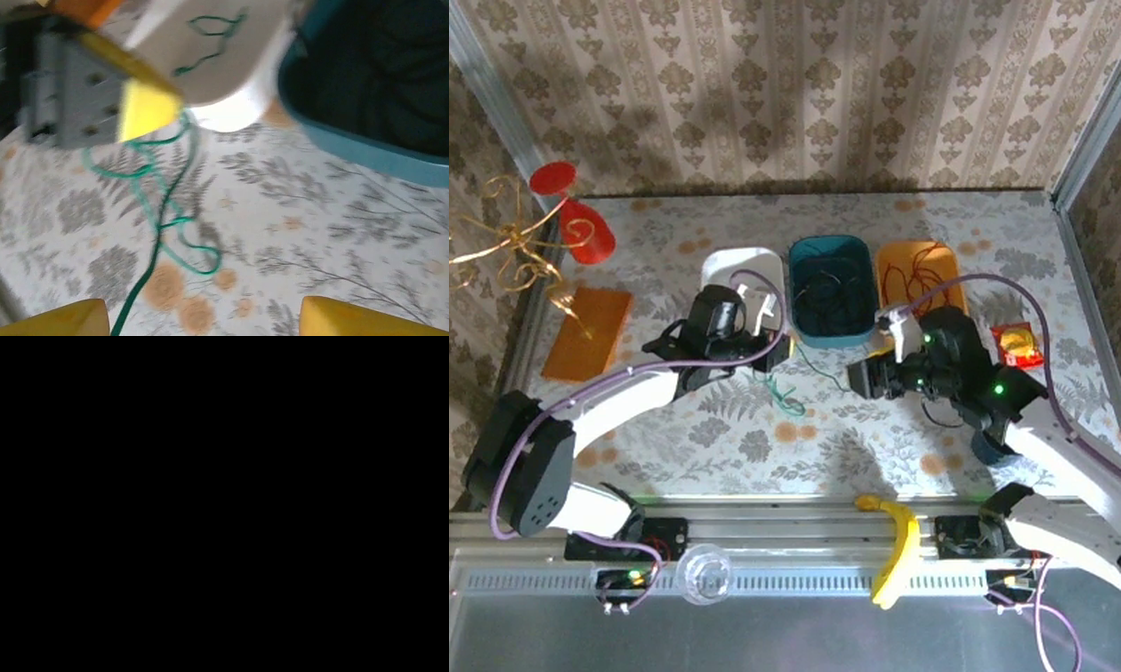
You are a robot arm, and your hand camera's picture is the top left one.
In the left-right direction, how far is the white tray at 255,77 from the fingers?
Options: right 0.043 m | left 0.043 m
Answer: right 0.043 m
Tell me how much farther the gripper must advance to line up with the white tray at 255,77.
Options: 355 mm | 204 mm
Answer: 204 mm
